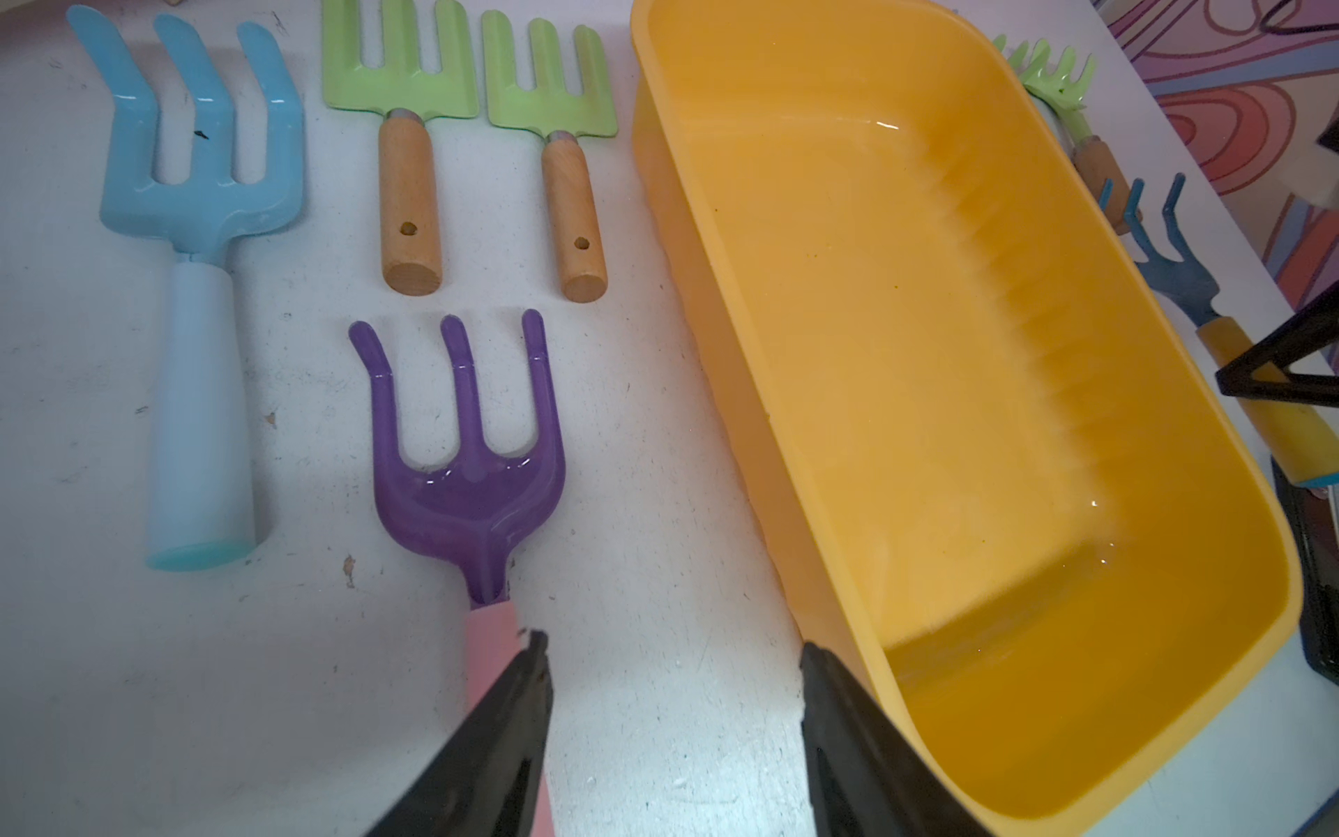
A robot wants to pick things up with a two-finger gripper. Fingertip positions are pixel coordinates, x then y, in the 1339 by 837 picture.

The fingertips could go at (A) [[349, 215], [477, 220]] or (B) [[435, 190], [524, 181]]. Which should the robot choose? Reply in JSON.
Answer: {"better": "A", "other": "finger_hits_object"}

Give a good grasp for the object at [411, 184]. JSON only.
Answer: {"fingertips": [[360, 211], [465, 210]]}

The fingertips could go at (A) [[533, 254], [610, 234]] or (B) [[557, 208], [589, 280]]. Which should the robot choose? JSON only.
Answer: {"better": "A", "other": "too_narrow"}

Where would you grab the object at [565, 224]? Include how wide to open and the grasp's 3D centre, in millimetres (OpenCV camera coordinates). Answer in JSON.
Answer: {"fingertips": [[525, 222], [612, 224]], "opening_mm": 43, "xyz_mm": [-50, -89, 234]}

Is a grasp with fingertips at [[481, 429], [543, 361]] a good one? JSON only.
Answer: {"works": false, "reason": "misses"}

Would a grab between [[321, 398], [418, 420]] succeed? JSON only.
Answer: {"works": false, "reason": "misses"}

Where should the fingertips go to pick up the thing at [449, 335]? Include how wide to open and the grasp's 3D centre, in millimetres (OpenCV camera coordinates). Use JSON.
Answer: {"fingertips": [[421, 363], [496, 340]], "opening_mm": 31, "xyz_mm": [-90, -24, 200]}

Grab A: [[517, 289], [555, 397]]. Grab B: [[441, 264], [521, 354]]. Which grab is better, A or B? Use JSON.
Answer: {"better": "A", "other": "finger_hits_object"}

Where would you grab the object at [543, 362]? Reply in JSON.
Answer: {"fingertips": [[504, 362], [570, 342]]}

